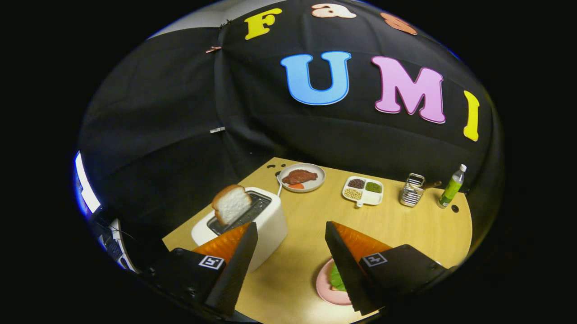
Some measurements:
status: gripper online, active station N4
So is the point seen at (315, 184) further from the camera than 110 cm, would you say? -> No
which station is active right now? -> the active station is N4.
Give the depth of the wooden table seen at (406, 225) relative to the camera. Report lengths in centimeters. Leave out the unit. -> 34.0
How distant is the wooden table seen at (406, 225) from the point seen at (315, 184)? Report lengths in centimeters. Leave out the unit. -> 40.0
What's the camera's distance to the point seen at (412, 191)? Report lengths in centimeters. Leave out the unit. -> 40.7
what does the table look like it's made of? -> it looks like it's made of light wood.
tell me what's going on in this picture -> a robot gripper is over a table set with a toaster and food, with a black cloth backdrop behind it covered in colorful letters.
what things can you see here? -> there's a toaster with bread, a few plates of food, a divided tray, a striped container, a green bottle, colorful letters and two gripper fingers.
